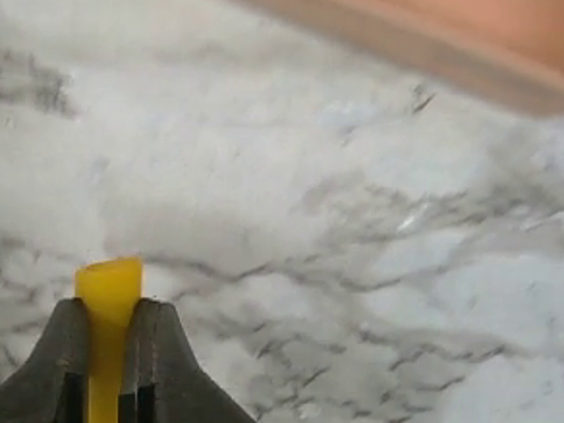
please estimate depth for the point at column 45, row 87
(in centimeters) around 21.8 centimeters
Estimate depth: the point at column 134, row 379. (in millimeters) around 99 millimeters
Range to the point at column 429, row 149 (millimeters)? around 238 millimeters
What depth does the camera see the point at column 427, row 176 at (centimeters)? around 23.8 centimeters
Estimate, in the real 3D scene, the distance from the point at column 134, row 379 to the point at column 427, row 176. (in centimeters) around 15.6 centimeters
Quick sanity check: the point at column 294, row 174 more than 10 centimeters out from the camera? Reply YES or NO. YES
